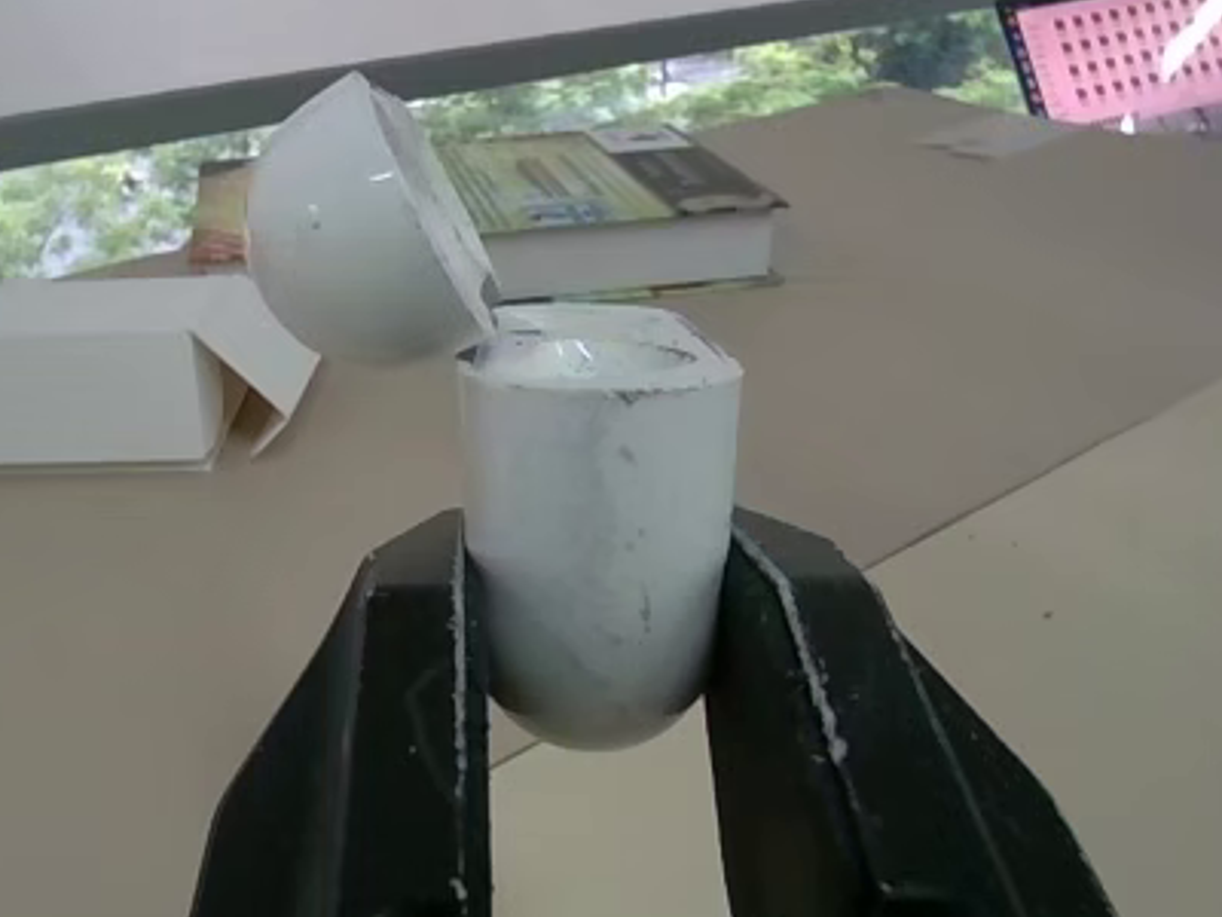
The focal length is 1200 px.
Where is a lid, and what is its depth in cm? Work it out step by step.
Position in the image: (365, 252)
Edges: (290, 117), (421, 356)
Size in pixels = sqrt((421 - 290)**2 + (356 - 117)**2) = 273 px
Actual size ~ 2.1 cm
Distance from the camera = focal length * actual size / size in pixels = 1200 * 2.1 / 273 = 9.2 cm
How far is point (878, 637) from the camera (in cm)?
7.4
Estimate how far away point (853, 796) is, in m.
0.064
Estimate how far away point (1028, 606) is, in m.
0.285
